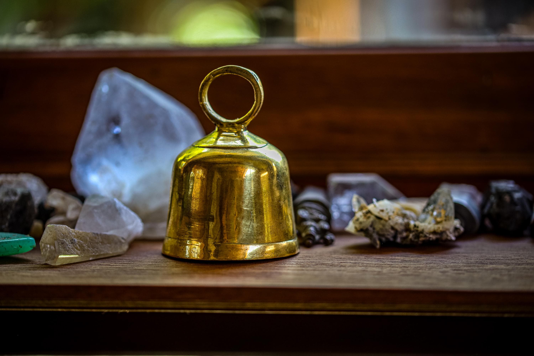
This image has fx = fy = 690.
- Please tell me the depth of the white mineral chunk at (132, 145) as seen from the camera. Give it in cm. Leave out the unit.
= 34.8
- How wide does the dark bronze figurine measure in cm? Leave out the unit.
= 1.7
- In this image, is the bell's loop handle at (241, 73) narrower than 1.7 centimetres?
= No
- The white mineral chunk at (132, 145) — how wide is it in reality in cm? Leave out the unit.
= 6.6
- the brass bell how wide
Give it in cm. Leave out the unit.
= 4.9
